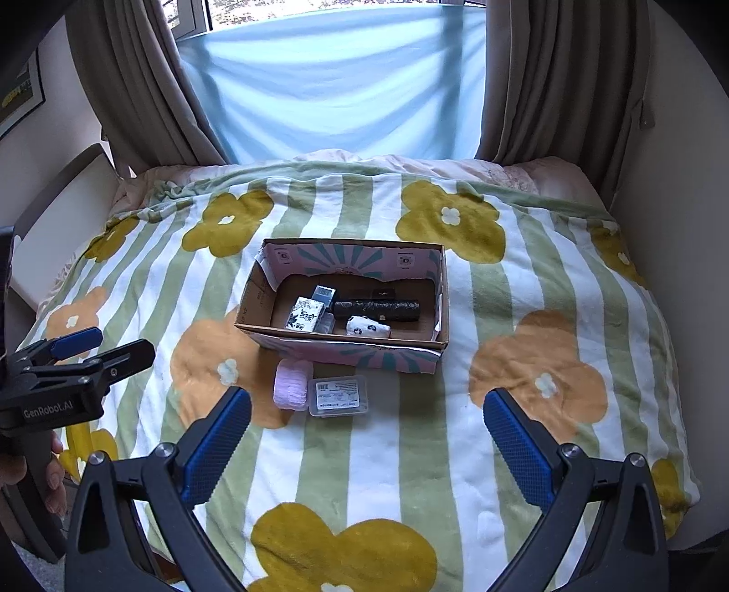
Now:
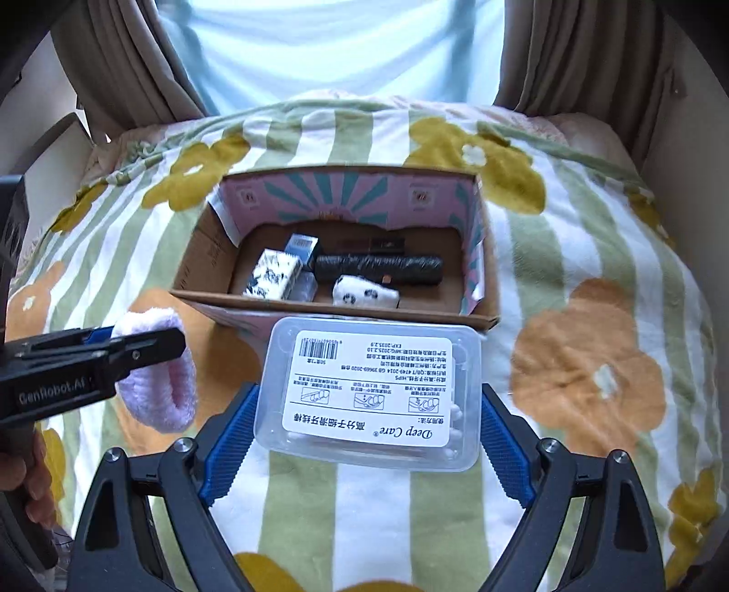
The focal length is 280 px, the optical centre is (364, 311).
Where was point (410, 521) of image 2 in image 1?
[399, 477]
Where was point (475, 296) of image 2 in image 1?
[437, 329]
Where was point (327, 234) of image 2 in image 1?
[341, 285]
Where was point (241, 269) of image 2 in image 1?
[279, 308]
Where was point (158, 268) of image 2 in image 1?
[208, 303]
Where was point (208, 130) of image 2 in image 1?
[233, 181]
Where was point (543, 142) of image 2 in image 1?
[513, 193]
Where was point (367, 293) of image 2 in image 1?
[369, 327]
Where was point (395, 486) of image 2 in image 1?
[388, 452]
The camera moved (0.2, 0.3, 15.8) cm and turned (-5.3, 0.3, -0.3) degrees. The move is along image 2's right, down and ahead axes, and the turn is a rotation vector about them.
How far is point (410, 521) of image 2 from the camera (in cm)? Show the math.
In image 1: (399, 477)
Lens distortion: too large to triangulate
Estimated depth: about 20.8 cm
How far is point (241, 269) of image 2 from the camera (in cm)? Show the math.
In image 1: (279, 308)
Lens distortion: too large to triangulate
Estimated depth: about 35.1 cm
